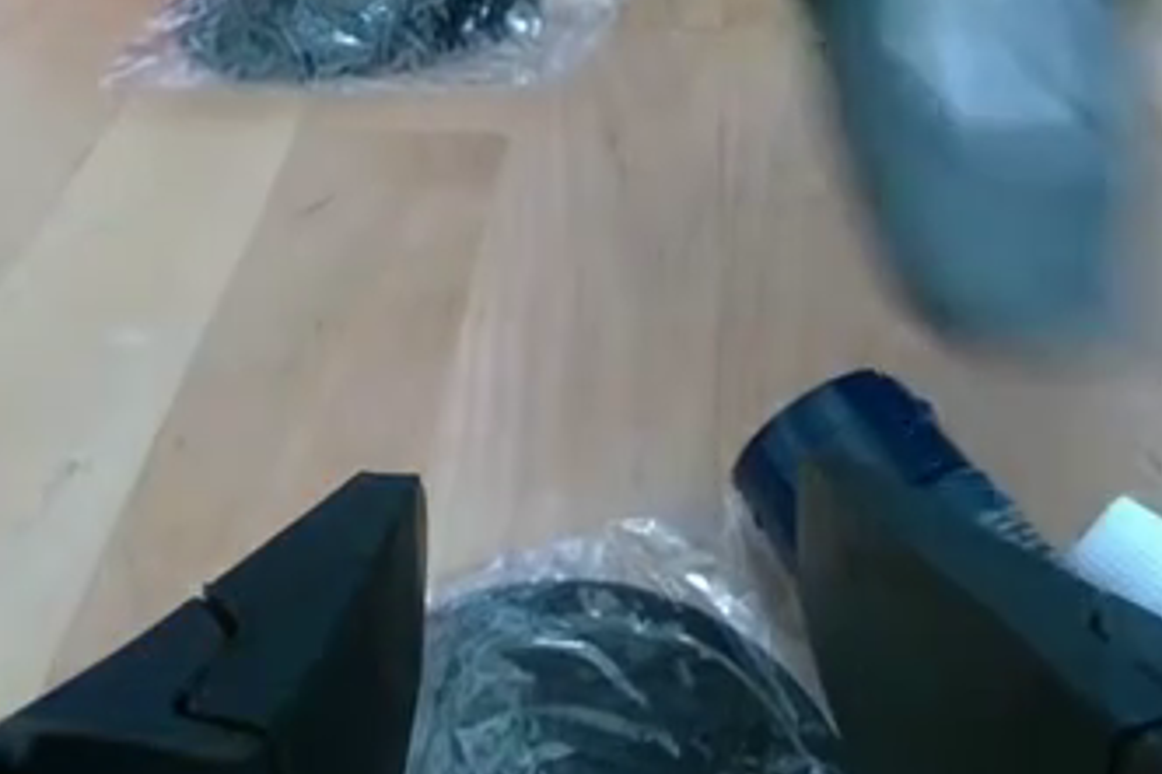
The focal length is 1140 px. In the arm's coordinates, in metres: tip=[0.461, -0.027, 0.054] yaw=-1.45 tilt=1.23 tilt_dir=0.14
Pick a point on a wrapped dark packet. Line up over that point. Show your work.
Wrapped dark packet: pixel (526, 667)
Spot straight below the gripper: (596, 762)
Error right in the image ≈ -0.009 m
Error up in the image ≈ 0.014 m
Image right, in the arm's axes = (cos(yaw), sin(yaw)) = (cos(-1.45), sin(-1.45)) = (0.121, -0.993)
Image up, in the arm's axes = (-sin(yaw), cos(yaw)) = (0.993, 0.121)
Move = error right × image right + error up × image up = -0.009 × (0.121, -0.993) + 0.014 × (0.993, 0.121) = (0.013, 0.011) m
New position = tip + move = (0.461, -0.027) + (0.013, 0.011) = (0.474, -0.016) m
Length of the move = √(0.013² + 0.011²) = 0.017 m
Already lined up (within 0.02 m)? 0.017 < 0.02, so yes
